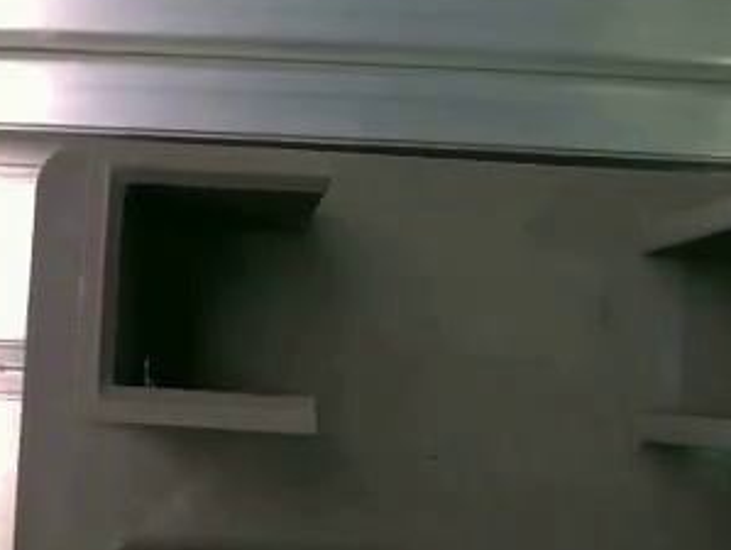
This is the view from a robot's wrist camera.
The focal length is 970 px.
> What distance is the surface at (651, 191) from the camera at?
0.183 m
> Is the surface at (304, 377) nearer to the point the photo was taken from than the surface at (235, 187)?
no
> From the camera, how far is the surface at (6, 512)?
0.166 m
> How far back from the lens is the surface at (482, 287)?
0.176 m
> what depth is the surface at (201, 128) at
0.178 m
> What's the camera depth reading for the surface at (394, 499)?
0.170 m
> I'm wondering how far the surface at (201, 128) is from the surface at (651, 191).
0.081 m
